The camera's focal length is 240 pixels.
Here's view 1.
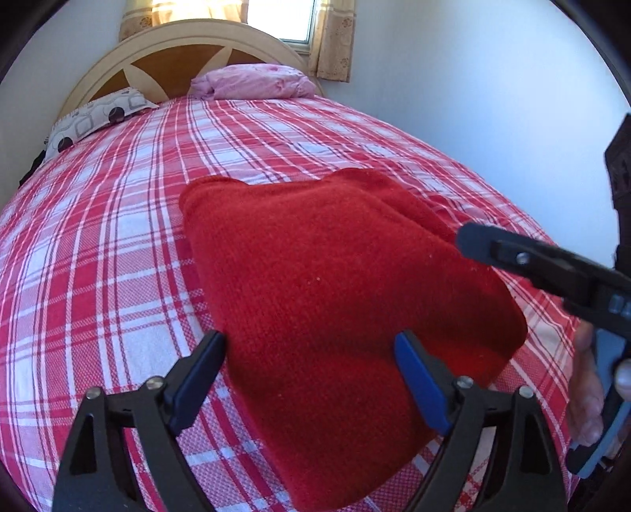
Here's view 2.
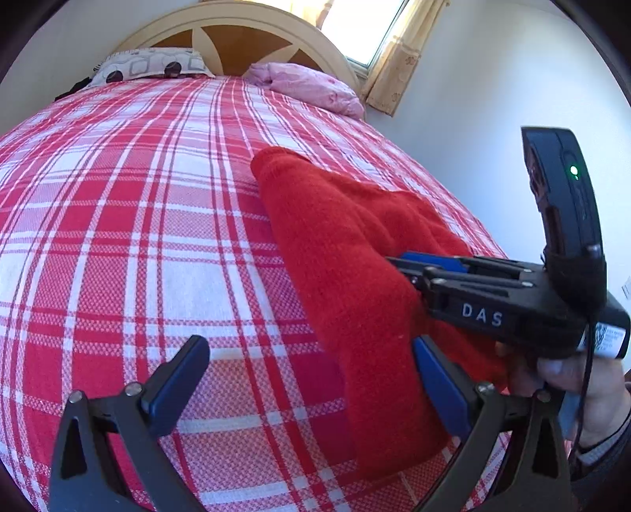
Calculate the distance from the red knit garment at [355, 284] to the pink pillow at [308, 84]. ~116.2 cm
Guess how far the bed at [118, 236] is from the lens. ~13.6 cm
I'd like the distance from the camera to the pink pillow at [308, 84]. ~88.5 cm
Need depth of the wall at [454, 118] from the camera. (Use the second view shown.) ~137.5 cm
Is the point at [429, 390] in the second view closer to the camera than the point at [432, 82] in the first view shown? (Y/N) Y
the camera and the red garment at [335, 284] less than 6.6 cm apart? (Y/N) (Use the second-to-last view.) N
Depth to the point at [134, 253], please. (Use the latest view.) ~13.4 cm
